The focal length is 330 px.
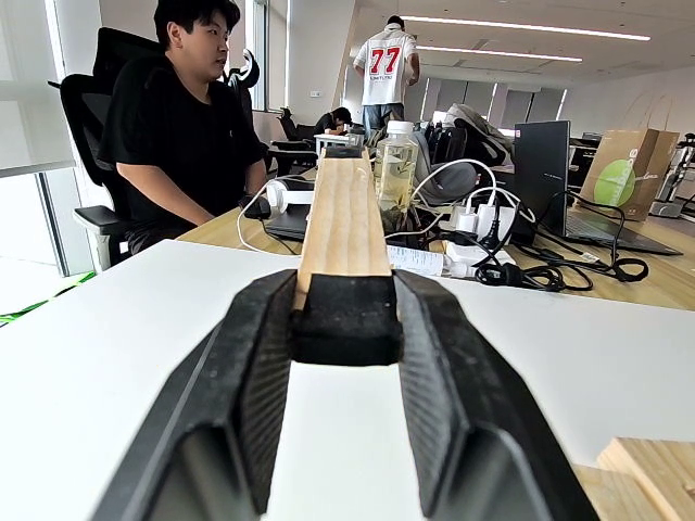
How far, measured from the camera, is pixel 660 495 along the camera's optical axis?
0.563 feet

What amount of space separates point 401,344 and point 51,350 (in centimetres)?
32.5

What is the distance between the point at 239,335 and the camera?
6.3cm

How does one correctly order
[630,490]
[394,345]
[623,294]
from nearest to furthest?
[394,345] → [630,490] → [623,294]

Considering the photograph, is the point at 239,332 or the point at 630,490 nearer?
the point at 239,332

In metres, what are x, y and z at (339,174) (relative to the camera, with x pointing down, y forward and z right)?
(-0.054, 0.186, -0.003)

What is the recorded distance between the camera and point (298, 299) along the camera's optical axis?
94 millimetres

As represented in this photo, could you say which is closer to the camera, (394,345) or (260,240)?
(394,345)

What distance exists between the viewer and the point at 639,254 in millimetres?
708

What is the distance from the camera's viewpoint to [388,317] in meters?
0.089

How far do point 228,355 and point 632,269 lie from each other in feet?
2.547

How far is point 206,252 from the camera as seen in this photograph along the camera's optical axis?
49.8cm

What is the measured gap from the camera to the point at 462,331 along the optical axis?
0.212 feet

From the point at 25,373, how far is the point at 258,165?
957 mm

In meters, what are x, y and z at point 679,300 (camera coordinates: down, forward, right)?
(0.048, 0.499, 0.510)

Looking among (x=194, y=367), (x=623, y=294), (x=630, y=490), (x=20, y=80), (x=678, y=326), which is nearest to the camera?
(x=194, y=367)

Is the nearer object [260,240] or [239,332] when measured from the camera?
[239,332]

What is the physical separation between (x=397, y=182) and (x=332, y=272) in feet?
1.534

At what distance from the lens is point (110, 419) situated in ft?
0.718

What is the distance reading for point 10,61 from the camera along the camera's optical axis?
1.087 metres

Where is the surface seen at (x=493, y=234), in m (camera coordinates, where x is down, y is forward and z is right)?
(-0.057, 0.549, 0.248)

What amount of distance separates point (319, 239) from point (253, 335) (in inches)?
2.67

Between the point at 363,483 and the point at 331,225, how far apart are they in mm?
156
